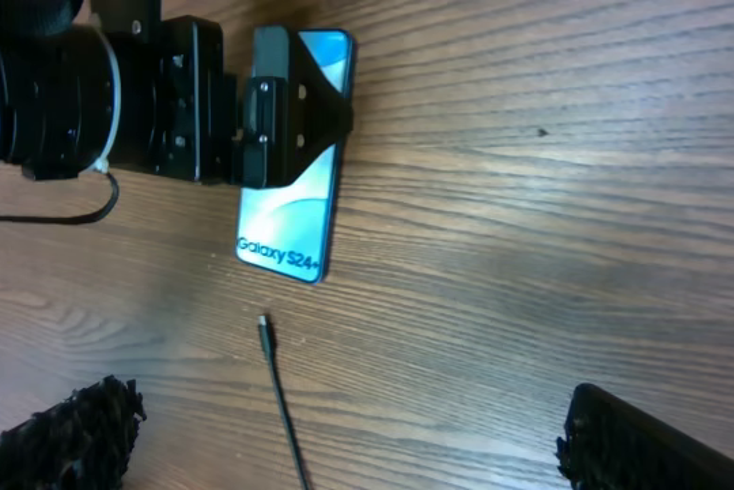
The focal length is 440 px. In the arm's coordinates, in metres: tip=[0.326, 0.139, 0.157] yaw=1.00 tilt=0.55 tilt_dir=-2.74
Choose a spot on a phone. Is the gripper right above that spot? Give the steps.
Phone: pixel (286, 215)
Going straight down, the gripper lands at: (493, 272)
Gap right in the image ≈ -0.132 m
Gap up in the image ≈ 0.027 m
Image right, in the arm's axes = (cos(yaw), sin(yaw)) = (cos(1.00), sin(1.00)) = (0.540, 0.841)
Image up, in the arm's axes = (-sin(yaw), cos(yaw)) = (-0.841, 0.540)
Move = gap right × image right + gap up × image up = -0.132 × (0.540, 0.841) + 0.027 × (-0.841, 0.540) = (-0.094, -0.096) m
New position = tip + move = (0.326, 0.139) + (-0.094, -0.096) = (0.232, 0.043) m
Distance to move = √((-0.094)² + (-0.096)²) = 0.134 m
Lined up (within 0.02 m)? 0.134 ≥ 0.02, so no
